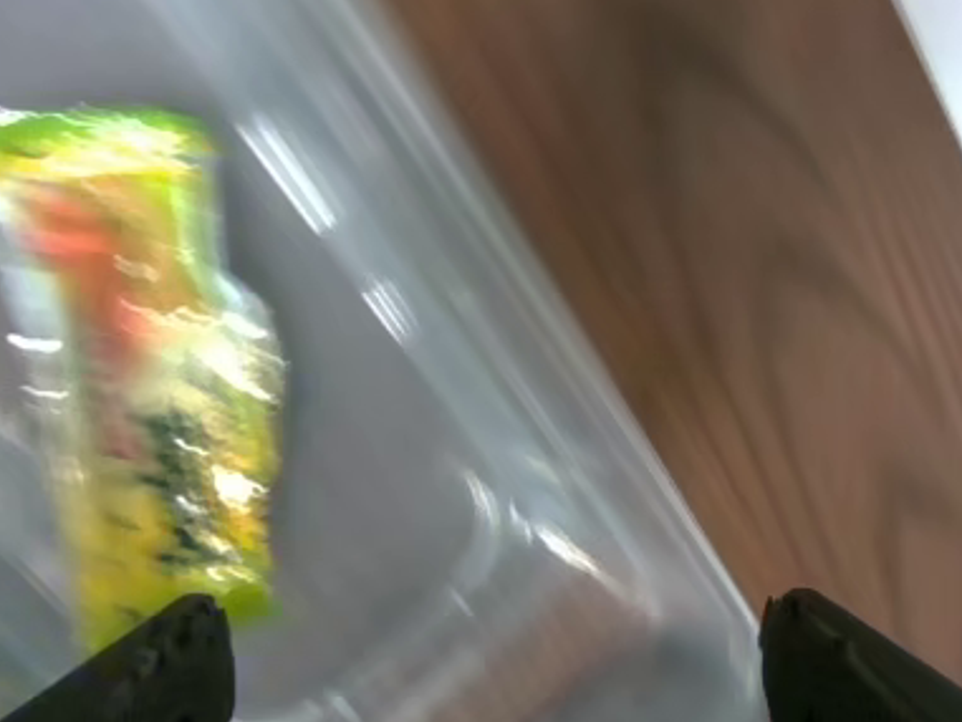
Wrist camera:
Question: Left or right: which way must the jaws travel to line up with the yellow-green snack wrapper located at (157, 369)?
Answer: left

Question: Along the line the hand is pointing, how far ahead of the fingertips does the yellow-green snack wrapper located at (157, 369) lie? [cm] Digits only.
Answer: 10.9

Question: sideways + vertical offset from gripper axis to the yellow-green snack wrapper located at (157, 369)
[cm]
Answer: left by 8.2 and down by 2.3

